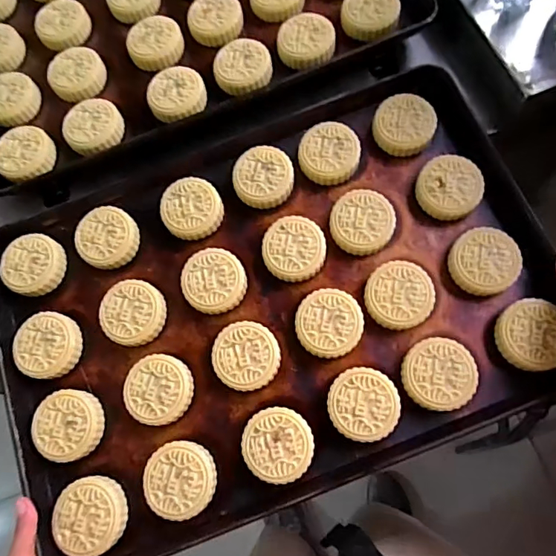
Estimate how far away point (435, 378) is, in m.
0.47
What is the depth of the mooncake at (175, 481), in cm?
48.5
